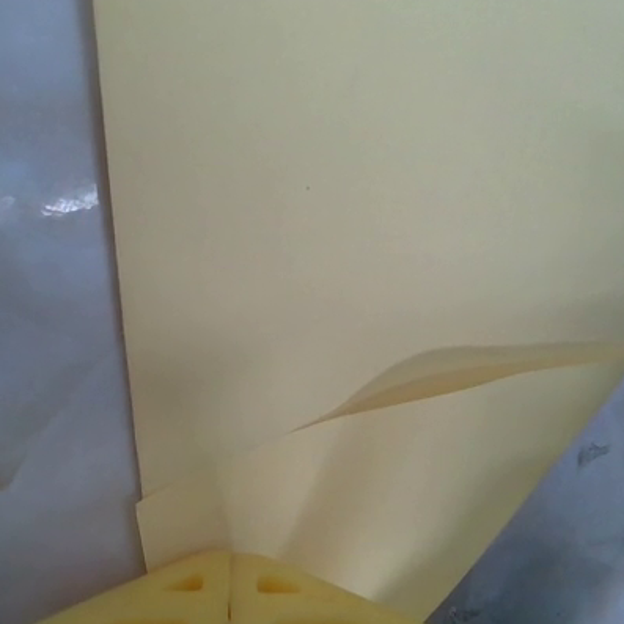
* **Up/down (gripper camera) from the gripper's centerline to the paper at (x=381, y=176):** up
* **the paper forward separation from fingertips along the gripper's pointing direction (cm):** 2.6
